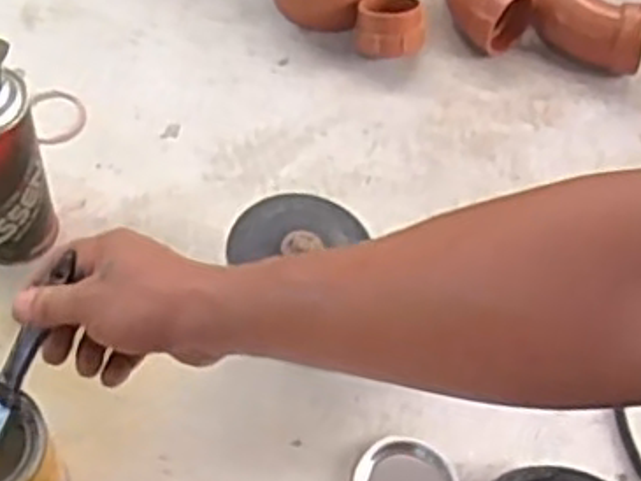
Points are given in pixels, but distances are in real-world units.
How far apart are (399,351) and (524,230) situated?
0.291ft

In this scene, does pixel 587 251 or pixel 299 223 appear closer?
pixel 587 251

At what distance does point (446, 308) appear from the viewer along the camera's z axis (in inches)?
17.57

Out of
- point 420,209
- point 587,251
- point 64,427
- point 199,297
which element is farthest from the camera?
point 420,209

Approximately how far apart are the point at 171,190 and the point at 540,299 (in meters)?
0.451

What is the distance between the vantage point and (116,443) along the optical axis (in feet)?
2.227

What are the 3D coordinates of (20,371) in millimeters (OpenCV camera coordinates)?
(-180, 78, 584)

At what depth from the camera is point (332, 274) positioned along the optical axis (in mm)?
489

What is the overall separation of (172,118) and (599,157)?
14.14 inches

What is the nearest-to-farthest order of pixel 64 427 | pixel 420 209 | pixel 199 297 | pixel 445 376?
1. pixel 445 376
2. pixel 199 297
3. pixel 64 427
4. pixel 420 209

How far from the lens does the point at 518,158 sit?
33.41 inches

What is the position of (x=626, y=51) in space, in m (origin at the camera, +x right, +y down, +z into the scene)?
(0.259, -0.161, 0.878)

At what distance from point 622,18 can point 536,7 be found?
0.077m

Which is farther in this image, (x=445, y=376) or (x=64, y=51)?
(x=64, y=51)

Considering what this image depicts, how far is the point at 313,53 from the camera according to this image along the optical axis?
0.900m

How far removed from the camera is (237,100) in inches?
33.89

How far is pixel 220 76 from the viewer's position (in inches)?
34.47

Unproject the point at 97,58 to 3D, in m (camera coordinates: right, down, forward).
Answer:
(-0.201, -0.164, 0.887)

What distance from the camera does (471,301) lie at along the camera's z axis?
0.437 m

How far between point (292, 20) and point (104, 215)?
26.2 centimetres

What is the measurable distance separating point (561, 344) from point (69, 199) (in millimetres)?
491

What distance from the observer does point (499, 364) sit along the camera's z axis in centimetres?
44.2

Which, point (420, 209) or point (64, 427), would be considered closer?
point (64, 427)
